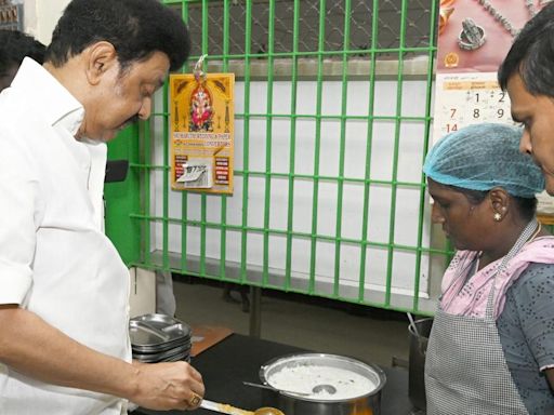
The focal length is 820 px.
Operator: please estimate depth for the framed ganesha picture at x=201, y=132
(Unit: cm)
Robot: 241.0cm from the camera.
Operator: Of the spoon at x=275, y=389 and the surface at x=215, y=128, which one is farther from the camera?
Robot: My answer is the surface at x=215, y=128.
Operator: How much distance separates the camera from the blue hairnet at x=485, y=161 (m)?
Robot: It's about 1.881m away.
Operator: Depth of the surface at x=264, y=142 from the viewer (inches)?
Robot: Roughly 94.7in.
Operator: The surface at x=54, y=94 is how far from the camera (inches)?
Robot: The depth is 66.9in.
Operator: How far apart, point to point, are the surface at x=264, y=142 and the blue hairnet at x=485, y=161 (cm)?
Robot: Best guess: 73.8cm.
